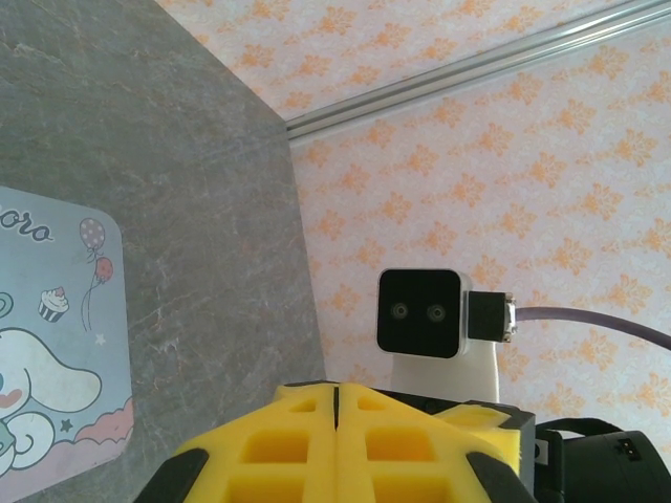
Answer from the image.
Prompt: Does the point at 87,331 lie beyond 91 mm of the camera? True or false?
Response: true

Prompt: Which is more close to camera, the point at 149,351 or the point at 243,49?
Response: the point at 149,351

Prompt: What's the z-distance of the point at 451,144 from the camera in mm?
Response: 709 mm

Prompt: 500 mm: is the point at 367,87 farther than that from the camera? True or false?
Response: true

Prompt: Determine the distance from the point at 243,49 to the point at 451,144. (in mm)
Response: 369 mm

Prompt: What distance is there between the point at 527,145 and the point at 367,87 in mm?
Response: 288 mm

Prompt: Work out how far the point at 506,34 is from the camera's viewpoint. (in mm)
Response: 642 mm

